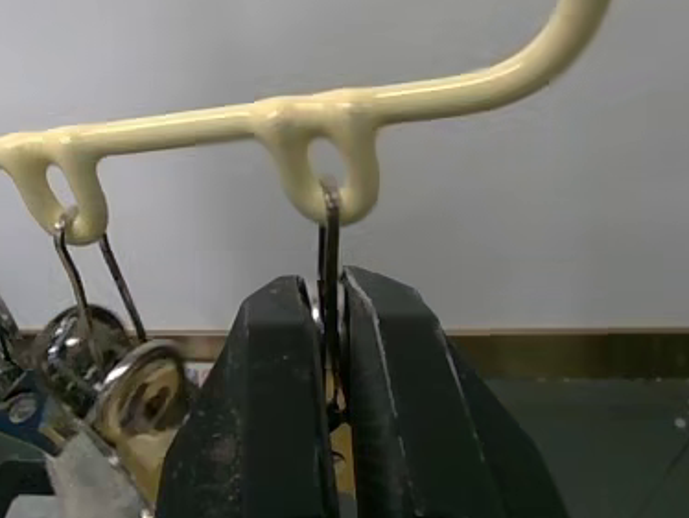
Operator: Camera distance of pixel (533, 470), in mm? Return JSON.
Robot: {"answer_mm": 70}
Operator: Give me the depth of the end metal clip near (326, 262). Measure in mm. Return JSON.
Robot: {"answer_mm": 106}
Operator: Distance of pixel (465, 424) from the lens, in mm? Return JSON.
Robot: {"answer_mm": 72}
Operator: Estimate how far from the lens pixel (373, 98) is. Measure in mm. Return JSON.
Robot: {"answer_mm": 103}
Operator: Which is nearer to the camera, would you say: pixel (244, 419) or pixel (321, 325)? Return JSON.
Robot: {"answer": "pixel (244, 419)"}
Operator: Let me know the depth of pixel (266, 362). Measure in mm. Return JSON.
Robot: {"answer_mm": 77}
